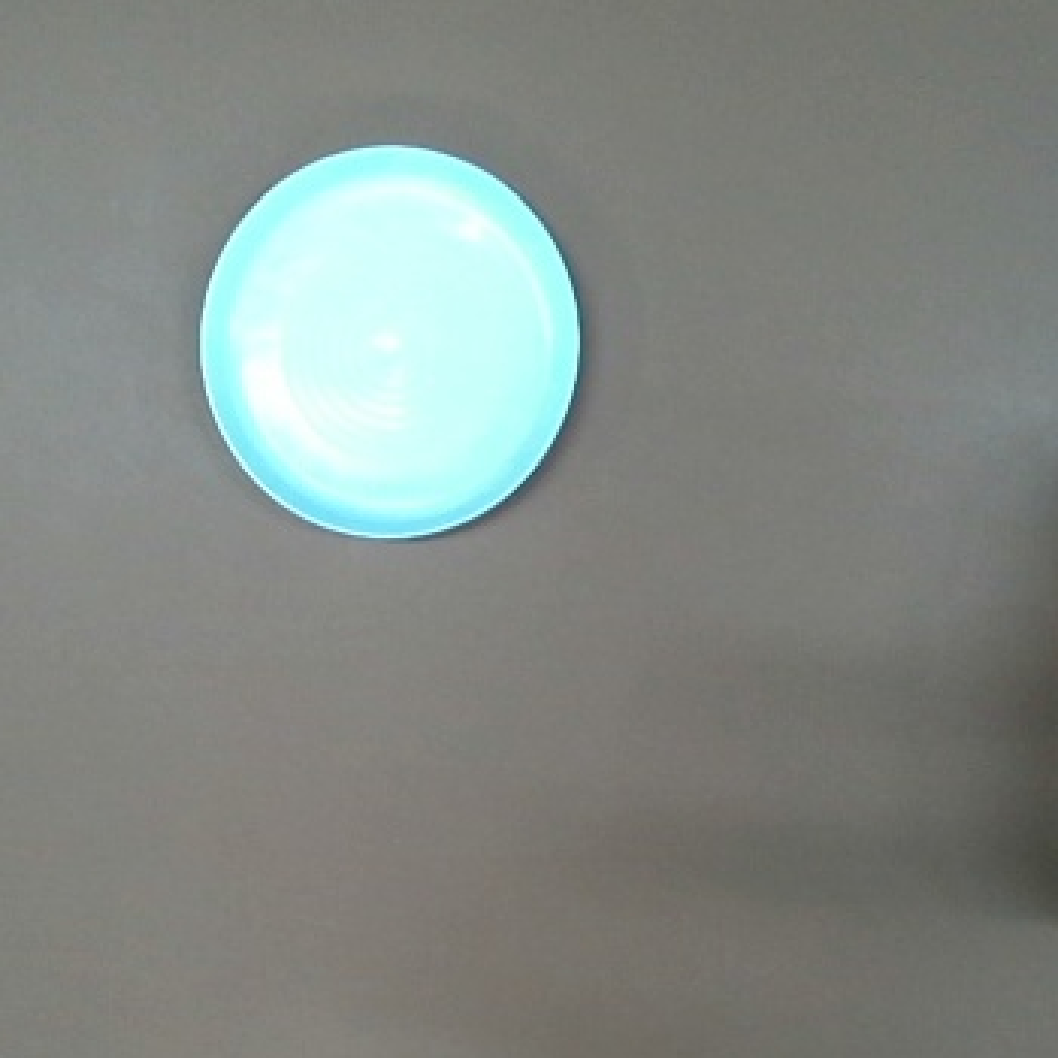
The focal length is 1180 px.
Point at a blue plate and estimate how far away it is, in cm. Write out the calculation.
Location: (391, 343)
Endpoints: (254, 478), (526, 206)
Apparent span = sqrt((526 - 254)^2 + (478 - 206)^2) = 385 px
True span ≈ 18.5 cm
Depth = focal length * true span / apparent span = 1180 * 18.5 / 385 = 56.7 cm
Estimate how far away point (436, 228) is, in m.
0.564
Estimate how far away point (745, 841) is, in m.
0.611
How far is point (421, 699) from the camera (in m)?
0.610
